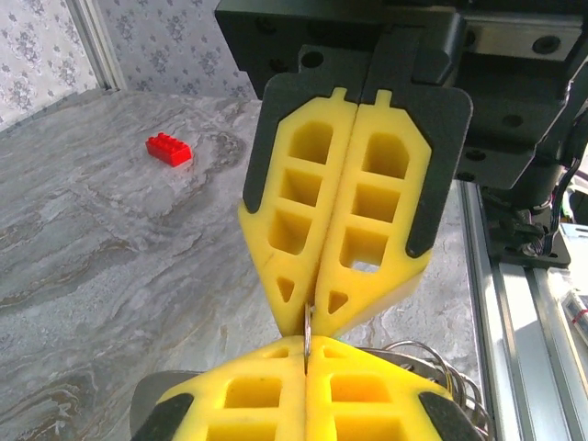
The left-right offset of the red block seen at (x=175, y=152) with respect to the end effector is 17.4 cm to the left.
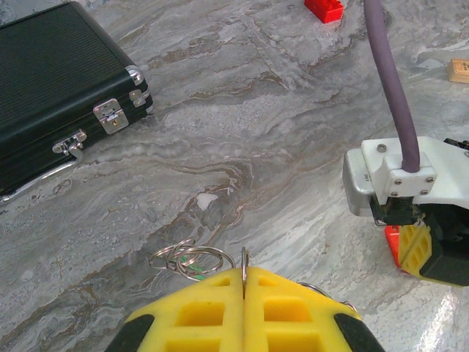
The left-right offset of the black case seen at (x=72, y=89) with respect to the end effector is 17.4 cm to the left.
